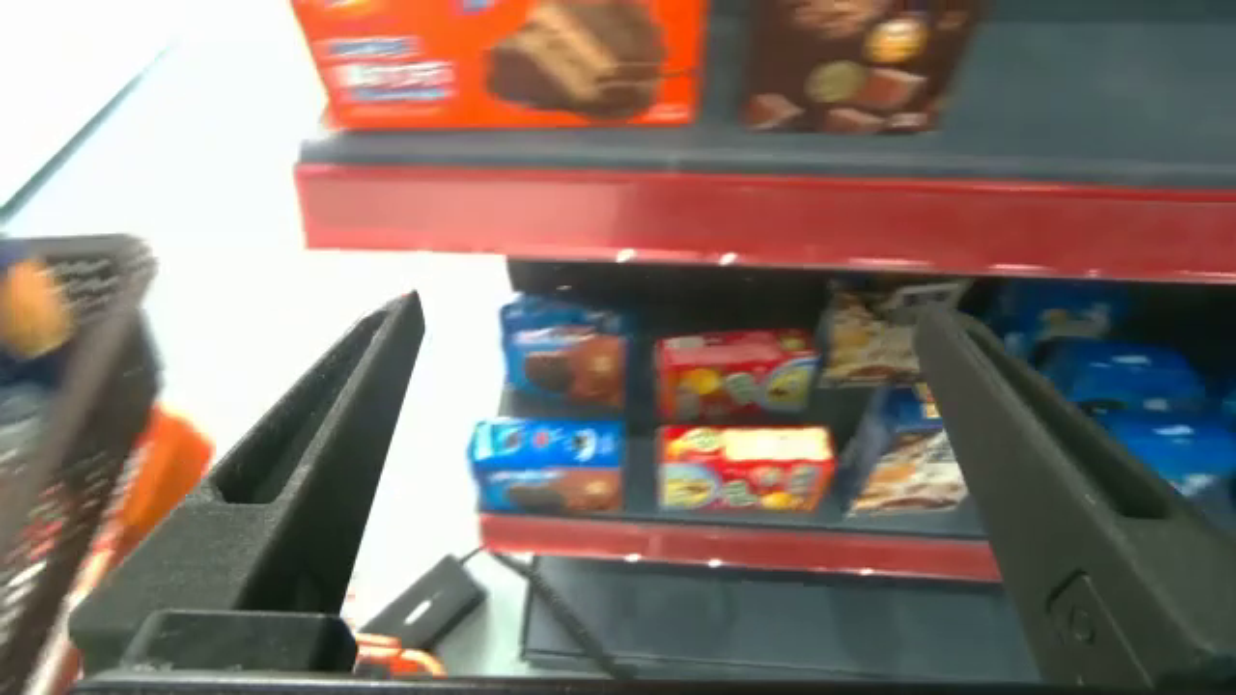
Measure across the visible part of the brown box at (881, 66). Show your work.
Real size ≈ 8.3 cm
Opposite edges: (750, 66), (956, 66)
Size in the image = 956 − 750 = 206 px
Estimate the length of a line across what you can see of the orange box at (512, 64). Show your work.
Real size ≈ 16.3 cm
Opposite edges: (315, 64), (700, 64)
Size in the image = 700 − 315 = 385 px
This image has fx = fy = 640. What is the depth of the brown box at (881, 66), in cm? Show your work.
Distance from the camera = focal length × real size ÷ size in the image = 640 × 8.3 ÷ 206 = 25.8 cm
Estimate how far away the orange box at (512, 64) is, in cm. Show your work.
Distance from the camera = focal length × real size ÷ size in the image = 640 × 16.3 ÷ 385 = 27.1 cm
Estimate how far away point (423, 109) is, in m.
0.283
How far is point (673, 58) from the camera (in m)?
0.265
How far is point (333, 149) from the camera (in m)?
0.285
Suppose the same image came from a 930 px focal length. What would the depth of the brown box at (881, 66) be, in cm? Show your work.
Distance from the camera = focal length × real size ÷ size in the image = 930 × 8.3 ÷ 206 = 37.5 cm
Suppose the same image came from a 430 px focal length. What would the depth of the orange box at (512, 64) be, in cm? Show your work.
Distance from the camera = focal length × real size ÷ size in the image = 430 × 16.3 ÷ 385 = 18.2 cm
